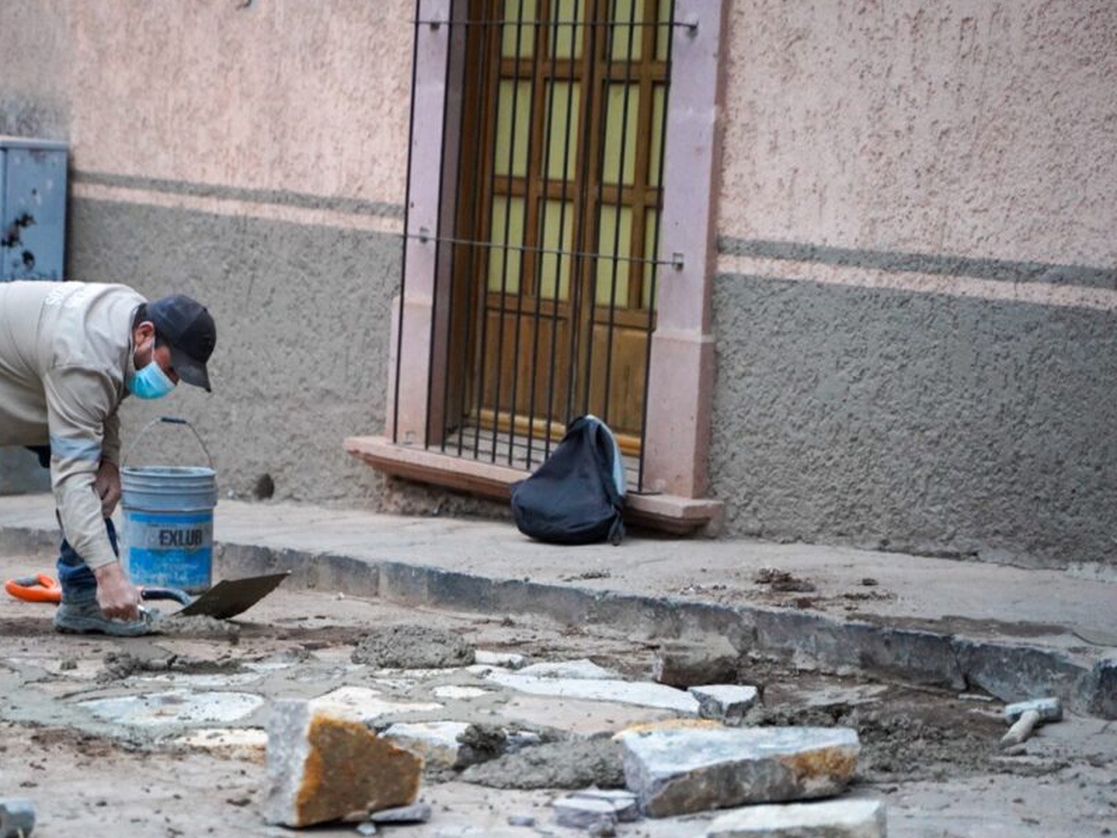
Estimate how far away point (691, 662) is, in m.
6.508
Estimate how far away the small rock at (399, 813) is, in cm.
505.9
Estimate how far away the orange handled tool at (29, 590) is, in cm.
825.0
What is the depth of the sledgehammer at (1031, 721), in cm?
615.6
